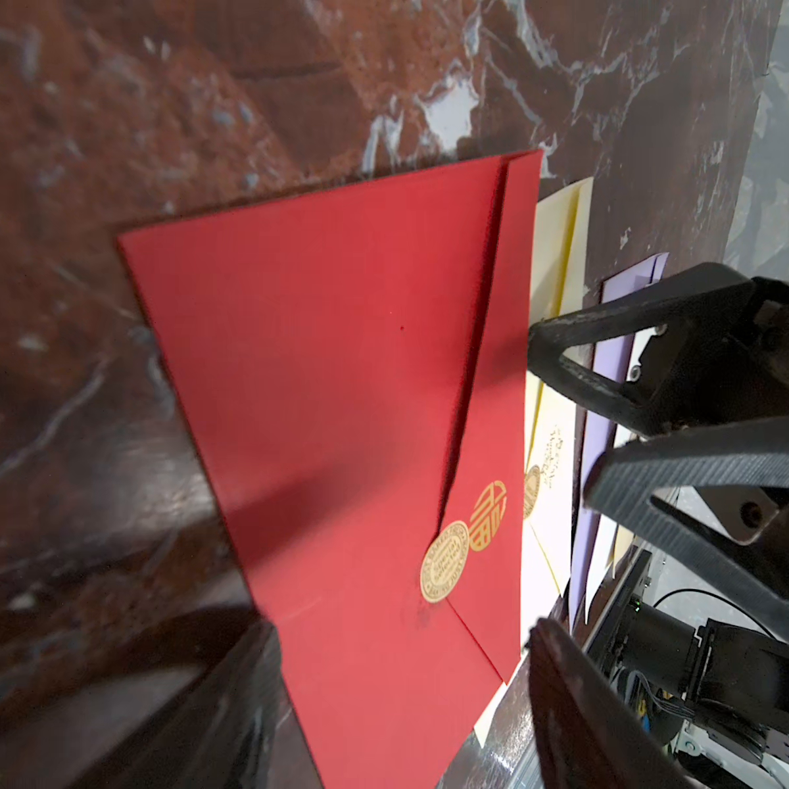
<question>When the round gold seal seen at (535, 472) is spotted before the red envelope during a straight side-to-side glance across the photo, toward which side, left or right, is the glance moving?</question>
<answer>left</answer>
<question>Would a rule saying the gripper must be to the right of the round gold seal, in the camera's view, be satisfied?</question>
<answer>no</answer>
